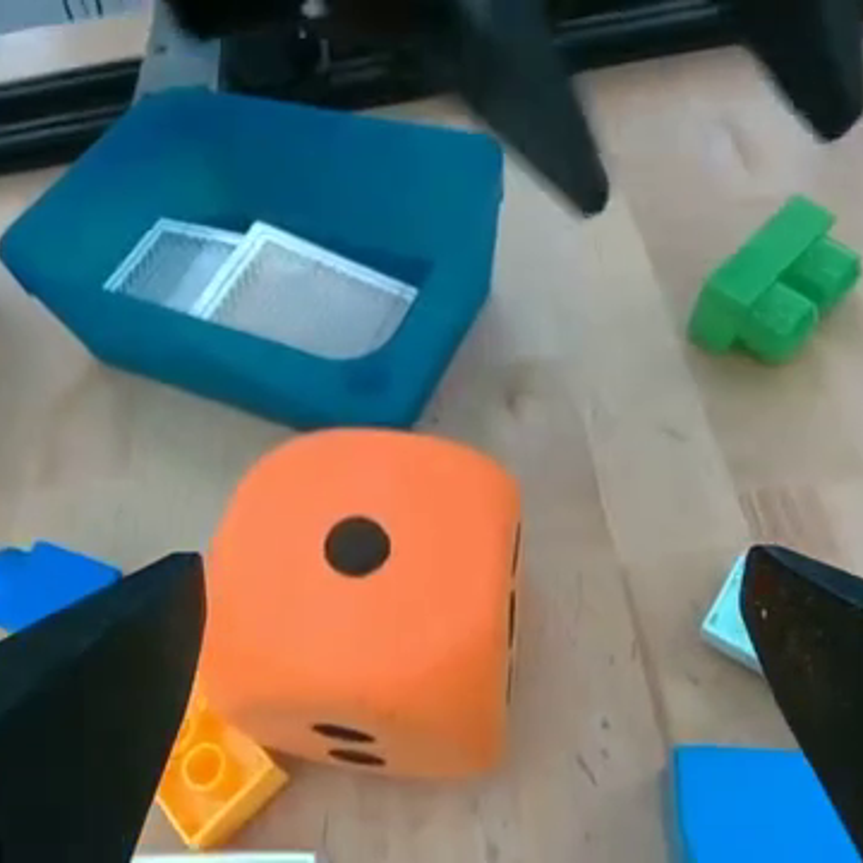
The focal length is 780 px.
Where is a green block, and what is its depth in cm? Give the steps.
Position in the image: (777, 286)
Edges: (714, 352), (828, 238)
Apparent size = sqrt((828 - 714)^2 + (352 - 238)^2) = 161 px
Real size: about 6.2 cm
Depth = focal length * real size / apparent size = 780 * 6.2 / 161 = 30.0 cm
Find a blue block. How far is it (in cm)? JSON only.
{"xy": [32, 583], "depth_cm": 26.5}
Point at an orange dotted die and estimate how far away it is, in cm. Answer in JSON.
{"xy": [367, 538], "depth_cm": 20.0}
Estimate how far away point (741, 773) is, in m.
0.198
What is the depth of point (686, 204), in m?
0.366
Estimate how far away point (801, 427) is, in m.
0.289
